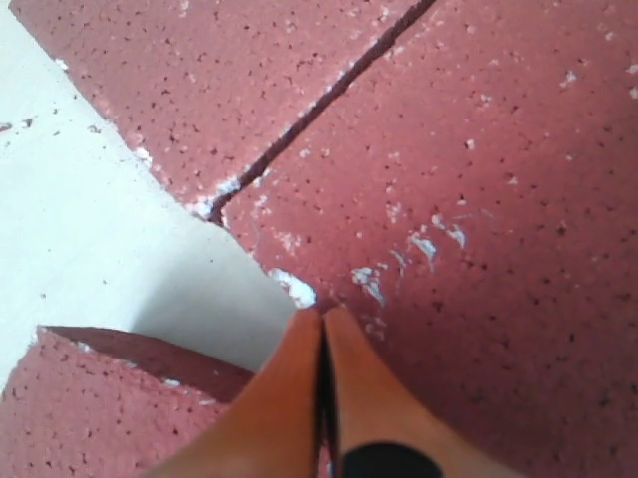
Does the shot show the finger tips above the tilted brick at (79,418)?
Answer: Yes.
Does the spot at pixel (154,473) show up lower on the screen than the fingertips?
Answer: Yes.
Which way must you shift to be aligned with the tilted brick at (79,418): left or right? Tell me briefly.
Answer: The tilted brick at (79,418)? left.
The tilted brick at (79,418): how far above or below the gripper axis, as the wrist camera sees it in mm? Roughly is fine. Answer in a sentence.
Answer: You need 30 millimetres down.
